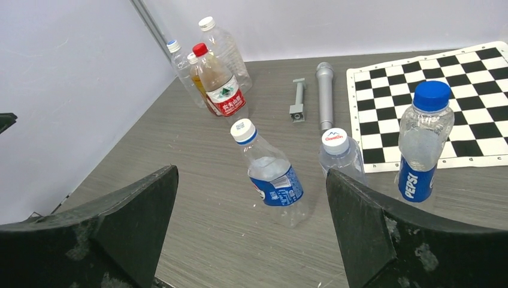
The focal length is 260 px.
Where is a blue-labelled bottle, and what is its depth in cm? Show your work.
Location: (270, 172)
Endpoints: (252, 181), (289, 161)
Apparent size = √((289 - 252)² + (181 - 161)²) = 42 px
Real size ≈ 6.1 cm
Depth = focal length · real size / apparent size = 260 · 6.1 / 42 = 37.8 cm
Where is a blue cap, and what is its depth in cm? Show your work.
Location: (432, 92)
Endpoints: (428, 111), (435, 81)
Apparent size = √((435 - 428)² + (111 - 81)²) = 31 px
Real size ≈ 3.1 cm
Depth = focal length · real size / apparent size = 260 · 3.1 / 31 = 26.0 cm
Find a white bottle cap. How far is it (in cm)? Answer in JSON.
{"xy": [206, 23], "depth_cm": 64.5}
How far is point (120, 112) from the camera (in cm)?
94.1
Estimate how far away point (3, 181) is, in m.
0.690
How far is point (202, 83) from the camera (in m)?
0.625
